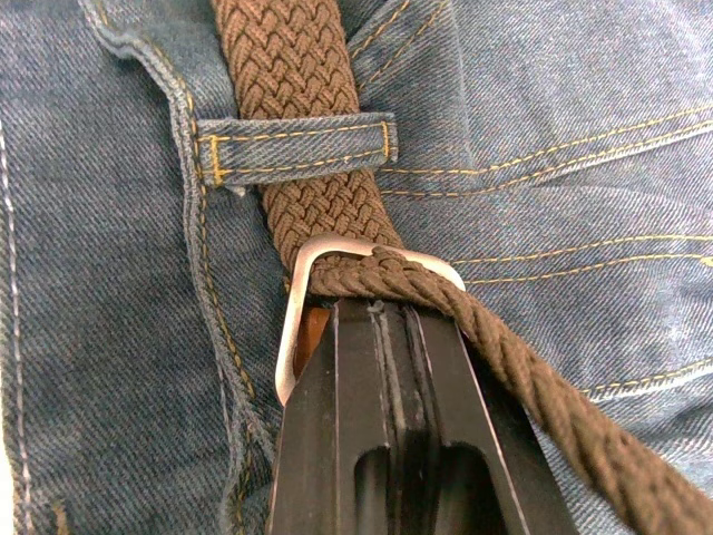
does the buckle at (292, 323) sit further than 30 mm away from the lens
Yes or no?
Yes.
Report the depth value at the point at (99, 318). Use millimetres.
89 mm.
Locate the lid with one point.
No lid in this image.
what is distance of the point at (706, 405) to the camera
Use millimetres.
105 mm.
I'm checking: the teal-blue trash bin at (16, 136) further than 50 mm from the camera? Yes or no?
No teal-blue trash bin visible.
